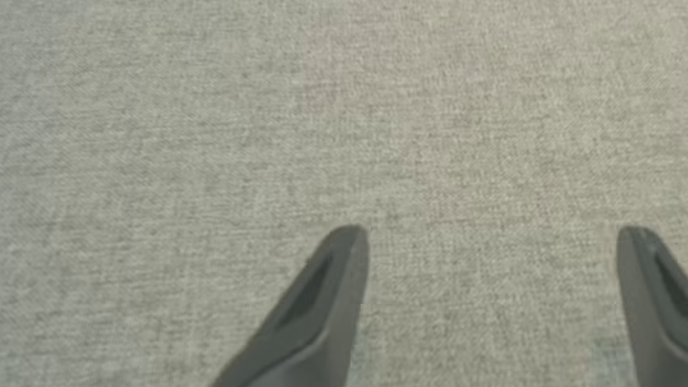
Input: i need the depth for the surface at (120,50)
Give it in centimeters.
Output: From where the picture was taken, the surface at (120,50) is about 19.0 centimeters away.
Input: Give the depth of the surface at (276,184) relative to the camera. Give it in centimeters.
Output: Looking through the camera, the surface at (276,184) is about 14.8 centimeters away.
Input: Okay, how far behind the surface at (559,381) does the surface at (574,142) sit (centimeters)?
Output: The front-to-back separation from the surface at (559,381) back to the surface at (574,142) is 3.7 centimeters.
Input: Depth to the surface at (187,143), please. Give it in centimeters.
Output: Judging by eye, the surface at (187,143) is 16.1 centimeters from the camera.
